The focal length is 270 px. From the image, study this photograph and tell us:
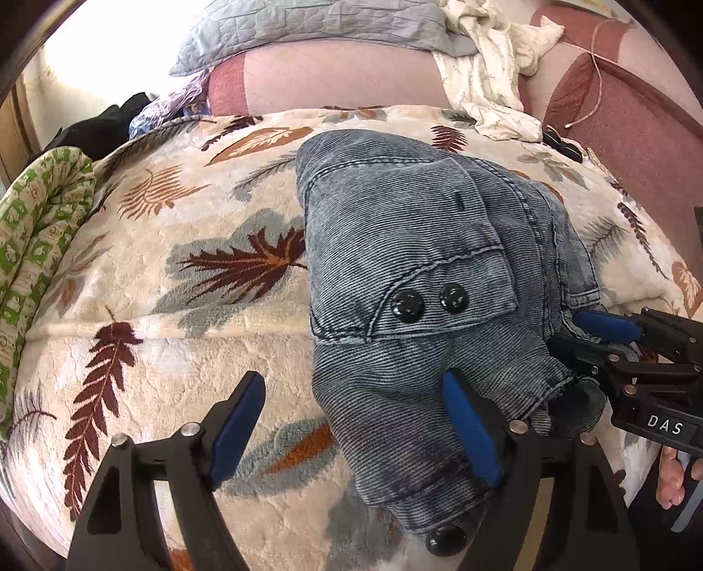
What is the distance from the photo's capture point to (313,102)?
436mm

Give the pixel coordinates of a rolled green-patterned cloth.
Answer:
(39, 237)

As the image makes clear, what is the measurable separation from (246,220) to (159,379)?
160 millimetres

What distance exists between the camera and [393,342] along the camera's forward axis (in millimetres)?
108

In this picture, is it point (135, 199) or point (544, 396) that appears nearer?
point (544, 396)

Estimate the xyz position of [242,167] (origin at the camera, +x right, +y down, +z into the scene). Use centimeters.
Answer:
(-14.1, -17.7, 29.9)

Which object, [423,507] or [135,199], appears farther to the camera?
[135,199]

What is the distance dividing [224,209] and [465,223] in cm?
22.9

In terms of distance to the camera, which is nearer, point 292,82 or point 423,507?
point 423,507

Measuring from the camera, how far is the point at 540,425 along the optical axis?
0.09m

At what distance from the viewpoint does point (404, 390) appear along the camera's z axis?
105mm

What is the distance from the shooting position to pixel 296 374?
145 mm

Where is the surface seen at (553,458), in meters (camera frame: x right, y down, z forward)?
(0.059, 0.045, 0.052)

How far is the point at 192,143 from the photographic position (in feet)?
1.26

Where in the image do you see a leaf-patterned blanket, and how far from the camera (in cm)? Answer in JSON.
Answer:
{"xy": [175, 272], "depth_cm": 19.2}

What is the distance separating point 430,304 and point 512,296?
0.04 m

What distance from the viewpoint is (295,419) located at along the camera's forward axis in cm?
13.0

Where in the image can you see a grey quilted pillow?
[307,26]

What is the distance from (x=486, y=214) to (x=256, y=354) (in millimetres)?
152

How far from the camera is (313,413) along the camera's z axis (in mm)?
132

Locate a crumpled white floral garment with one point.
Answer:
(483,79)
